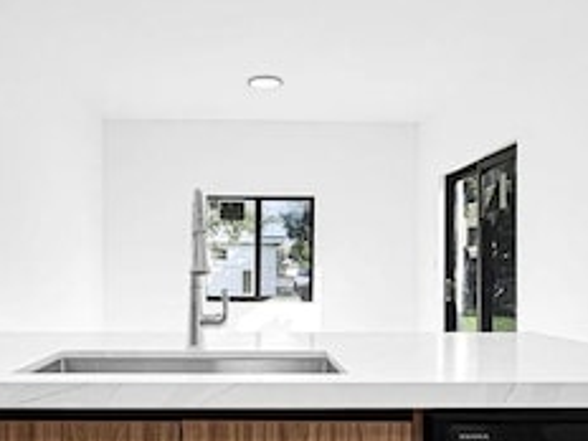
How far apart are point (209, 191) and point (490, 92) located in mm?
3241

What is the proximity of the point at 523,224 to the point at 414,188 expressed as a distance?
10.9 ft

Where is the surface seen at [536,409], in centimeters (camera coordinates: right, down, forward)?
(38, 30, 167)

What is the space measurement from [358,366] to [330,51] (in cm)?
497

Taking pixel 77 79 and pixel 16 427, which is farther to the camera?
pixel 77 79

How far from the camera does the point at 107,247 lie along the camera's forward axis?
954 cm

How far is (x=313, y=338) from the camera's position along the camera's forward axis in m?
2.56

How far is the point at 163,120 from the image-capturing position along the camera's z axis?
9554mm

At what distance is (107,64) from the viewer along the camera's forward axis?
708 cm

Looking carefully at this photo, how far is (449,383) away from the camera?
165 cm

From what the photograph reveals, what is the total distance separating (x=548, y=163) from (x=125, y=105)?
160 inches

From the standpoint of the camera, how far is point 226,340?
2.47 meters

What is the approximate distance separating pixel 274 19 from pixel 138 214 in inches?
160

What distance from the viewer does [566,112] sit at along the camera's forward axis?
220 inches

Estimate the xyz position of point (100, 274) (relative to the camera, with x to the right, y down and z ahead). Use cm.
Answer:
(-173, 49, 927)

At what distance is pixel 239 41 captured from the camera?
6417 millimetres

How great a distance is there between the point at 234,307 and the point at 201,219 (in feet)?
23.3

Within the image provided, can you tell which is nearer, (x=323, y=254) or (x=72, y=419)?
(x=72, y=419)

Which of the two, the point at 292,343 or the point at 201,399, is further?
the point at 292,343

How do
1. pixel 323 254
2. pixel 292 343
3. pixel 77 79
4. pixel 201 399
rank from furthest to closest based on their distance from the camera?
pixel 323 254 > pixel 77 79 > pixel 292 343 > pixel 201 399

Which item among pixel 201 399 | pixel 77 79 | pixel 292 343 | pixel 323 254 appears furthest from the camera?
pixel 323 254

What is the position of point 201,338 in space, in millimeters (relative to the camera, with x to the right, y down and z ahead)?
(-217, 276, 2438)

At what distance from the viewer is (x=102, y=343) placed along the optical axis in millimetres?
2432
